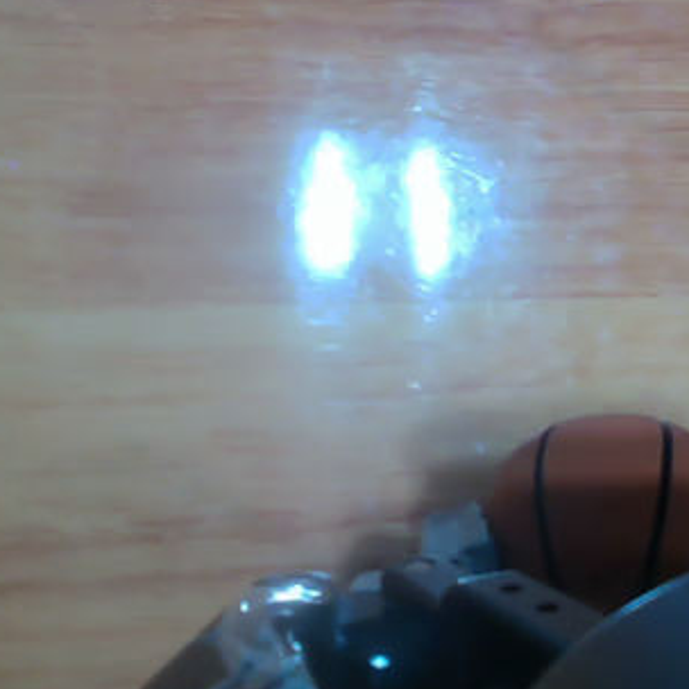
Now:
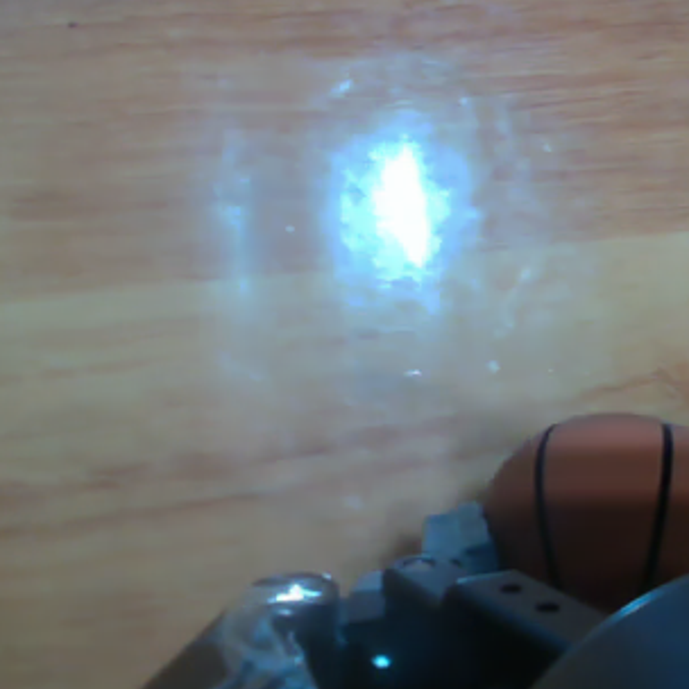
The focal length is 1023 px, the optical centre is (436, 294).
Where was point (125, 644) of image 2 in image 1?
out of view
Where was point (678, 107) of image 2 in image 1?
out of view
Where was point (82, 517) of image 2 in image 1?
[118, 576]
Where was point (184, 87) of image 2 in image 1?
[280, 75]
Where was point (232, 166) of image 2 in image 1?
[329, 173]
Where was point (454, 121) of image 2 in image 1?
[596, 139]
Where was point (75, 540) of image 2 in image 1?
[107, 602]
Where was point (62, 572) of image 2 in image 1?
[88, 639]
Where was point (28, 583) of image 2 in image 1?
[47, 649]
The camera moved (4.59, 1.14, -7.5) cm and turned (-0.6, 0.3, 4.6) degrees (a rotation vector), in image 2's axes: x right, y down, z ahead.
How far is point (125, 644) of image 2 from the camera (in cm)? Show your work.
In image 1: out of view, so can't triangulate
Estimated depth ≈ 46.5 cm
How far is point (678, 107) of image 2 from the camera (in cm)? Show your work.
In image 1: out of view, so can't triangulate
Estimated depth ≈ 47.1 cm
